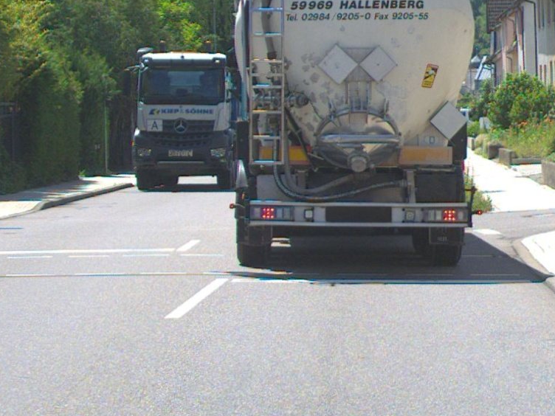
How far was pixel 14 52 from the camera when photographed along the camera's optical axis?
5311cm

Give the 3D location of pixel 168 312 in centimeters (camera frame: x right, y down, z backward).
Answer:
(-89, 86, -2093)

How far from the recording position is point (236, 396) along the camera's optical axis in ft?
47.2

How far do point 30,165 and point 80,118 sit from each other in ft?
26.9

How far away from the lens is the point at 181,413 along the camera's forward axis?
44.9 feet

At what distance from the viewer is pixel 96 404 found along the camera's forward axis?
45.9ft

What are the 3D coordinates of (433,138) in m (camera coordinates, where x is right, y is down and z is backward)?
(1.62, -0.72, -26.25)

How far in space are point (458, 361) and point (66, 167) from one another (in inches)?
1818

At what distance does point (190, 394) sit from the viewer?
14.4m

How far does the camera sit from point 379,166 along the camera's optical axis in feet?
83.9

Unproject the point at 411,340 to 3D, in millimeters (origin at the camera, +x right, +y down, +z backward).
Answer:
(972, 957, -18337)

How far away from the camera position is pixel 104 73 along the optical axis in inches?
2966

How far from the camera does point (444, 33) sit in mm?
25739

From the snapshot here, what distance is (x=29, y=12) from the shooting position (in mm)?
56015

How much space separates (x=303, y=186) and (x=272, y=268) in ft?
7.39
